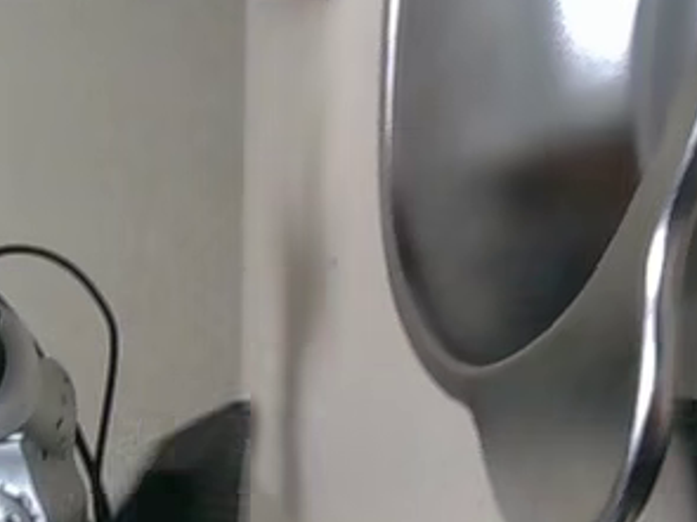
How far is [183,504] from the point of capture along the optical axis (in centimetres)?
8.6

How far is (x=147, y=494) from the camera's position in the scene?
0.087m

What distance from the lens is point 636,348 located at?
81mm

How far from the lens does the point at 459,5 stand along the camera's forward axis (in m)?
0.198

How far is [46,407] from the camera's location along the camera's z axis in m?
0.432

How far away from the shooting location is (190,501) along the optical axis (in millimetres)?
86

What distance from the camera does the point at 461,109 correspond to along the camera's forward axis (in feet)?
0.634

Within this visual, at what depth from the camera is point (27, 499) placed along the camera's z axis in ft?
1.429

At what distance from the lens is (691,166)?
0.075 meters
